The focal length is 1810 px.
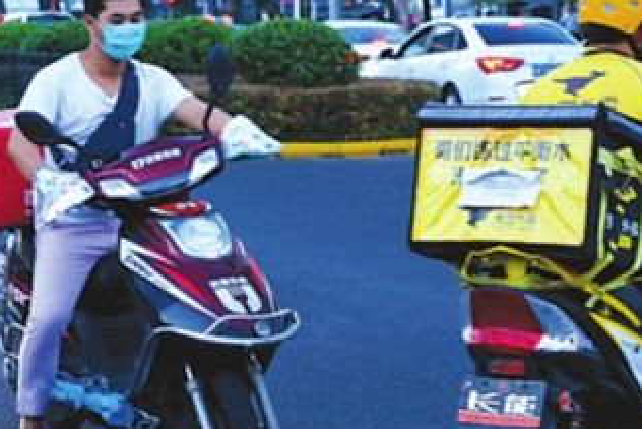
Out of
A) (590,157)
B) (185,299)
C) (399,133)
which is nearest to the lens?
(590,157)

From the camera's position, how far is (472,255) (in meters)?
4.83

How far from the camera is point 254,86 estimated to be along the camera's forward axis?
21.5 meters

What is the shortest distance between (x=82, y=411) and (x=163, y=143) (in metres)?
1.09

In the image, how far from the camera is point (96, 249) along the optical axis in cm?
606

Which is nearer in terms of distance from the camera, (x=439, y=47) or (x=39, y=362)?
(x=39, y=362)

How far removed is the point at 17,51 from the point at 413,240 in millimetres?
23216

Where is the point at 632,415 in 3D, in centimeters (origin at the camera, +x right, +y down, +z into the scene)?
(86, 55, 498)

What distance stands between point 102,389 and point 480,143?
196 cm

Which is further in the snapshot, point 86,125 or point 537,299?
point 86,125

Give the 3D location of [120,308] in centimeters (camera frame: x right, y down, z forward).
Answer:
(-68, 32, 621)

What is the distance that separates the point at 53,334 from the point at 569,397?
202cm

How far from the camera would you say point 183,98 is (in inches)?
249

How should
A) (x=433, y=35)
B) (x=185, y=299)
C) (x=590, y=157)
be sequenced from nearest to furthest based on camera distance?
(x=590, y=157) < (x=185, y=299) < (x=433, y=35)

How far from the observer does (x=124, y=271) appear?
598cm

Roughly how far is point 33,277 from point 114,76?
0.79m

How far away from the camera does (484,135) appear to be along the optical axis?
188 inches

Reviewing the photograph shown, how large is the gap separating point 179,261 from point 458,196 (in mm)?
1337

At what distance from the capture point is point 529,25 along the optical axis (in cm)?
2480

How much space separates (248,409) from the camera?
572 centimetres

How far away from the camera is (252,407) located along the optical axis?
576cm

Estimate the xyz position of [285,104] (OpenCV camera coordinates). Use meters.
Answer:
(-0.41, -1.27, 20.98)

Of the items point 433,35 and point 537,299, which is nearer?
point 537,299
